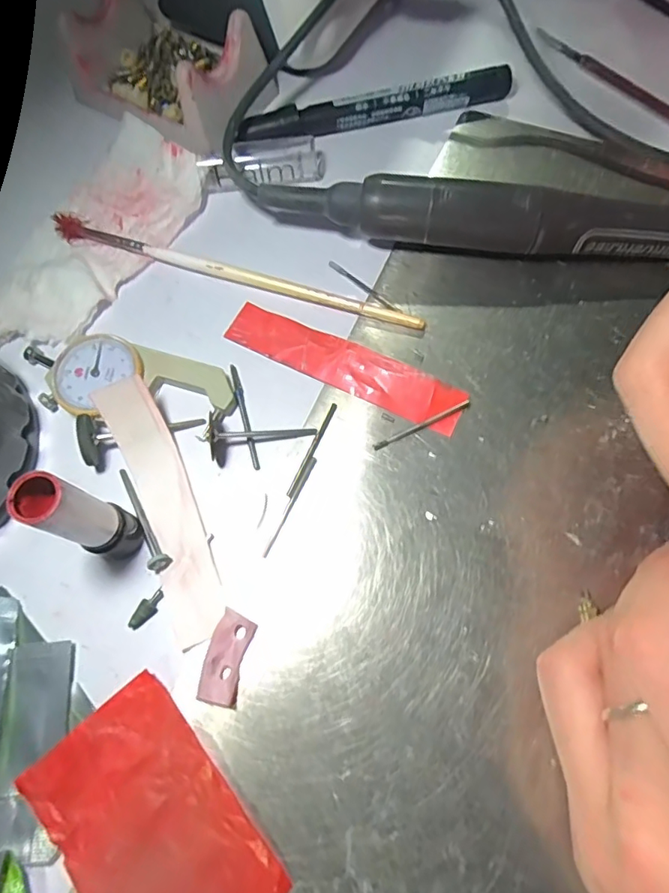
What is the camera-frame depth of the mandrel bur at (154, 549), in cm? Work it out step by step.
Edge pixels: (119, 473), (168, 567)
Actual span across the line of sight ≈ 4.1 cm
Span in pixels = √((168 - 119)² + (567 - 473)²) = 106 px
Focal length ≈ 530 px
Depth = focal length × actual span / span in pixels = 530 × 4.1 / 106 = 20.5 cm
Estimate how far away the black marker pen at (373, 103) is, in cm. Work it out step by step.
Edge pixels: (236, 134), (512, 82)
Actual span across the line of sight ≈ 14.5 cm
Span in pixels = √((512 - 236)² + (134 - 82)²) = 281 px
Depth = focal length × actual span / span in pixels = 530 × 14.5 / 281 = 27.3 cm
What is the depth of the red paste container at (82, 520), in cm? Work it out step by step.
Edge pixels: (9, 488), (142, 545)
Actual span across the line of sight ≈ 5.0 cm
Span in pixels = √((142 - 9)² + (545 - 488)²) = 145 px
Depth = focal length × actual span / span in pixels = 530 × 5.0 / 145 = 18.3 cm
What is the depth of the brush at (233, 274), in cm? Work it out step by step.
Edge pixels: (54, 225), (423, 331)
Actual span across the line of sight ≈ 17.9 cm
Span in pixels = √((423 - 54)² + (331 - 225)²) = 384 px
Depth = focal length × actual span / span in pixels = 530 × 17.9 / 384 = 24.7 cm
